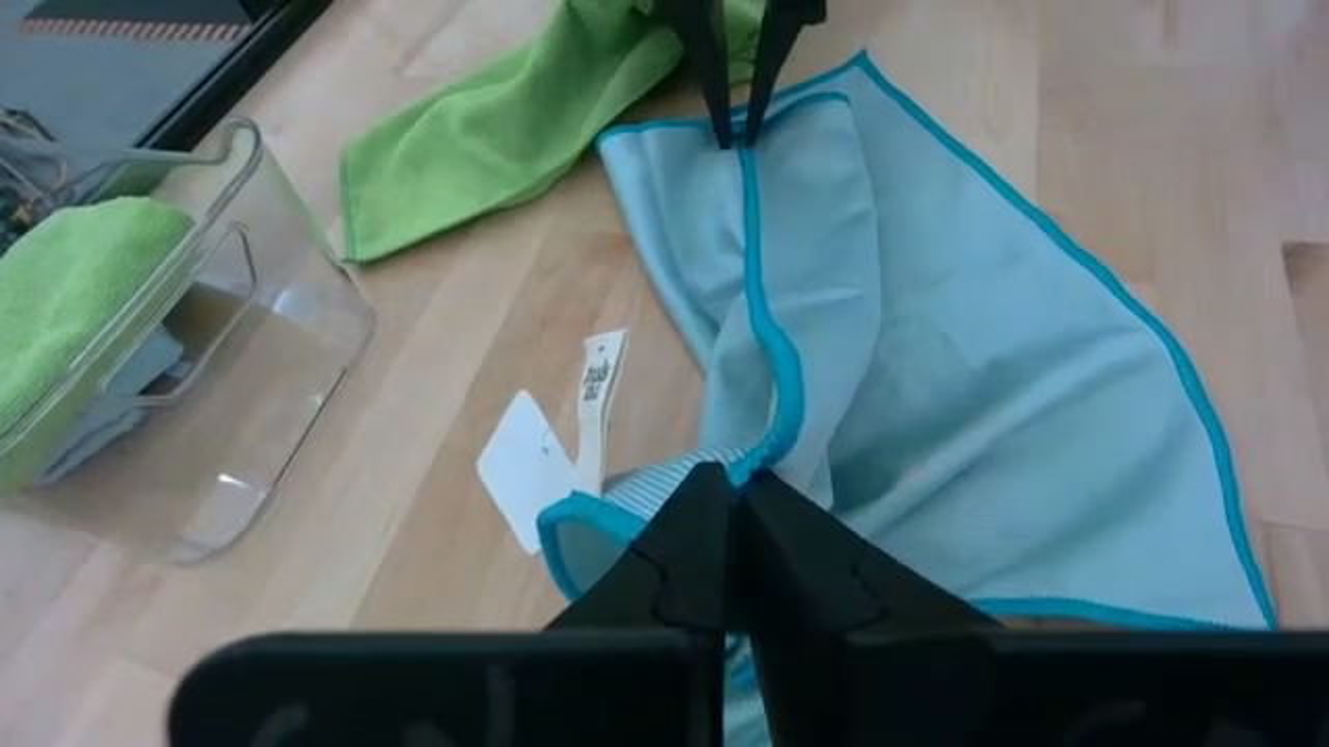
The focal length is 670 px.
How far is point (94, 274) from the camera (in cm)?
30.8
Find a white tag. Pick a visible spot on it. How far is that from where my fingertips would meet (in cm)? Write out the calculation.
Where the fingertips would meet: pixel (732, 497), depth ≈ 11.0 cm
White tag: pixel (524, 465), depth ≈ 28.5 cm
Ahead = object depth - fingertip depth = 28.5 - 11.0 = 17.5 cm
Right of the fingertips ≈ -7.2 cm
Down from the fingertips ≈ 1.7 cm
Straight-line distance = √(ahead² + right² + down²) = √(17.5² + (-7.2)² + 1.7²) = 19.0 cm
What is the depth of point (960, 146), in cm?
34.2
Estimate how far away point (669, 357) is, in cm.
30.2
